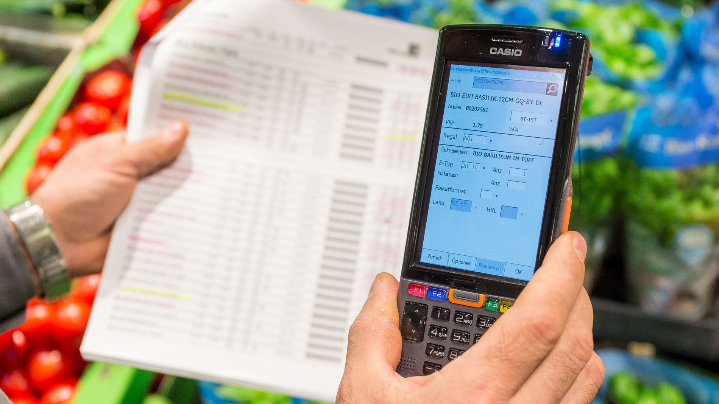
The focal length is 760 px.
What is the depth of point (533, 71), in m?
0.35
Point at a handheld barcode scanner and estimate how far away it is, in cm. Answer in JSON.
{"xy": [488, 183], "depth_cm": 34.7}
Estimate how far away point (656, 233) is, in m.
0.53
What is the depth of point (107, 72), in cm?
78.3
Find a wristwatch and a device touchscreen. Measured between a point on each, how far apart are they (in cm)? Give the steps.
Wristwatch: at (41, 248), depth ≈ 44.4 cm
Device touchscreen: at (493, 169), depth ≈ 34.7 cm
Gap across the image ≈ 25.9 cm
Depth gap = 44.4 − 34.7 = 9.7 cm
Distance = √(gap across the image² + depth gap²) = √(25.9² + 9.7²) = 27.7 cm
